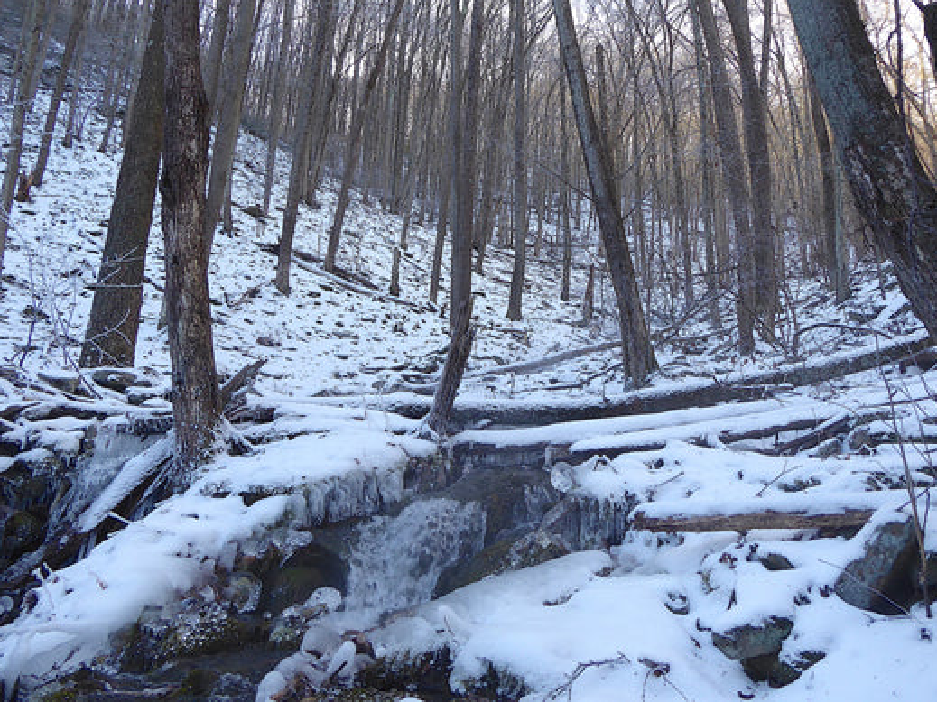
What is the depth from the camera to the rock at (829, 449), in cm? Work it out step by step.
Opposite edges: (810, 454), (843, 445)
Real size parallel to the image plane ~ 23.8 cm
Size in pixels = sqrt((843 - 810)**2 + (454 - 445)**2) = 34 px
Focal length ~ 630 px
Depth = focal length * real size / size in pixels = 630 * 23.8 / 34 = 441.0 cm
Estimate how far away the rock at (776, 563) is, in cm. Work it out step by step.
Opposite edges: (757, 559), (795, 567)
Real size parallel to the image plane ~ 19.4 cm
Size in pixels = sqrt((795 - 757)**2 + (567 - 559)**2) = 39 px
Depth = focal length * real size / size in pixels = 630 * 19.4 / 39 = 313.4 cm
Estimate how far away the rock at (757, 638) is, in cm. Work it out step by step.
Opposite edges: (714, 646), (793, 624)
Real size parallel to the image plane ~ 37.2 cm
Size in pixels = sqrt((793 - 714)**2 + (646 - 624)**2) = 82 px
Depth = focal length * real size / size in pixels = 630 * 37.2 / 82 = 285.8 cm
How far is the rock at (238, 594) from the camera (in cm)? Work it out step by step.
Opposite edges: (220, 592), (261, 592)
Real size parallel to the image plane ~ 24.4 cm
Size in pixels = 261 - 220 = 41 px
Depth = focal length * real size / size in pixels = 630 * 24.4 / 41 = 374.9 cm
